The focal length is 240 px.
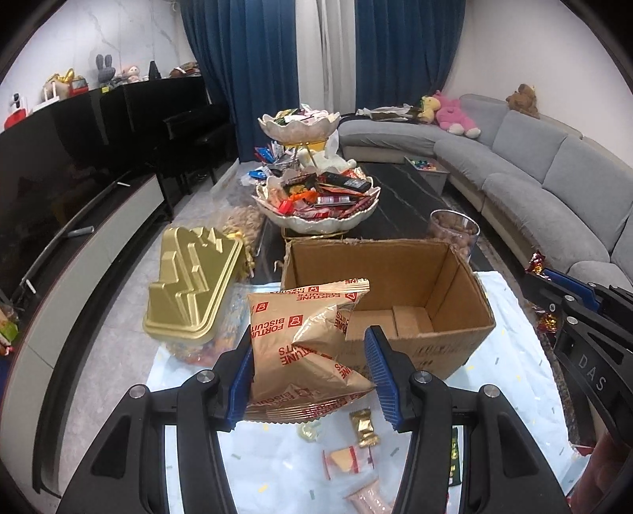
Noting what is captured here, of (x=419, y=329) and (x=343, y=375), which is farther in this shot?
(x=419, y=329)

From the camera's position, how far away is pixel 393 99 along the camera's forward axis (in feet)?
6.620

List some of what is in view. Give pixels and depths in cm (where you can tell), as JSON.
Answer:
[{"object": "gold lid", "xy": [190, 285], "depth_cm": 29.6}, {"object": "pale cloth", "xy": [510, 380]}, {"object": "open cardboard box", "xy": [396, 312], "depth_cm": 38.9}]

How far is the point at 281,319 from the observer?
0.100 m

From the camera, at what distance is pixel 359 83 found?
191.6 cm

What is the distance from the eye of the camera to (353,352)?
0.225m

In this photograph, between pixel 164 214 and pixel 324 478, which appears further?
pixel 164 214

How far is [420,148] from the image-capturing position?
1582mm

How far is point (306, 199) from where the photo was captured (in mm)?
490

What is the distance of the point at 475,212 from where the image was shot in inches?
51.23

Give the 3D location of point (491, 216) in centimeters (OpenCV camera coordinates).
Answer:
(96.6, -28.6, 104.9)

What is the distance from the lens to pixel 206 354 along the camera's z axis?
31.6 cm

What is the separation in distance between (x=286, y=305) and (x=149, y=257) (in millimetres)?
1512

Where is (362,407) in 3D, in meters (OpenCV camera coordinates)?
(0.066, 0.190, 0.291)

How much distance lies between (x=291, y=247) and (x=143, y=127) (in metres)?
1.763

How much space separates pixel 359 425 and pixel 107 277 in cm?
131.3

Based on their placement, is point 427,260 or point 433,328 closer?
point 427,260

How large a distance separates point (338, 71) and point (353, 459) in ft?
9.031
